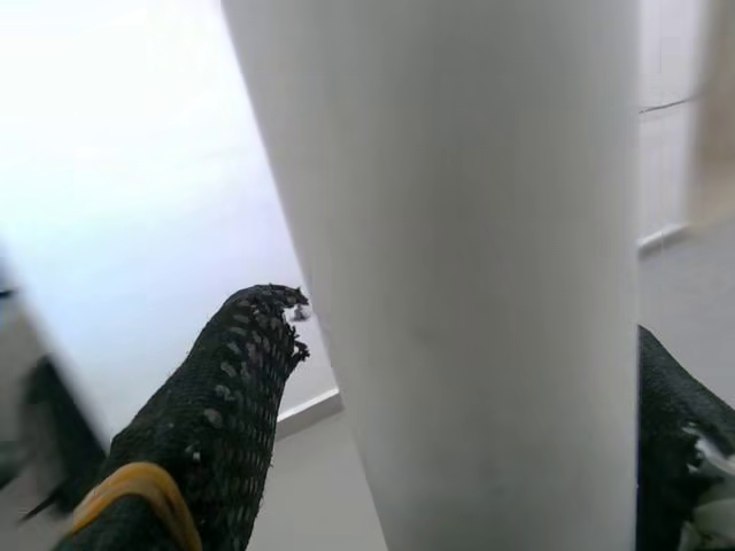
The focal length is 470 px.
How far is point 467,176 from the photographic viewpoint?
10.3cm

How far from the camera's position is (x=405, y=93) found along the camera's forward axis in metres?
0.098

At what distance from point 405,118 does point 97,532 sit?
14.0cm

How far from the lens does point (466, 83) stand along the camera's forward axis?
9.6 centimetres

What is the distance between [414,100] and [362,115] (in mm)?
13

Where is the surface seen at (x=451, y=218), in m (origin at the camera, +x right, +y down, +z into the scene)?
(0.019, -0.012, 0.106)

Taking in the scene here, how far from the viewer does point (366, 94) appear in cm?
10.2

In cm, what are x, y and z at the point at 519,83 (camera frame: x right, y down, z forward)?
(3.3, -4.0, 10.0)

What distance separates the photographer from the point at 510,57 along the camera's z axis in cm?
9.7

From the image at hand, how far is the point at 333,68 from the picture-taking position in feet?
0.344

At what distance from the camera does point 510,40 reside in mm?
96

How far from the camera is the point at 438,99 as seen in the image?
0.097 metres

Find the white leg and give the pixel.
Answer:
[459,288]
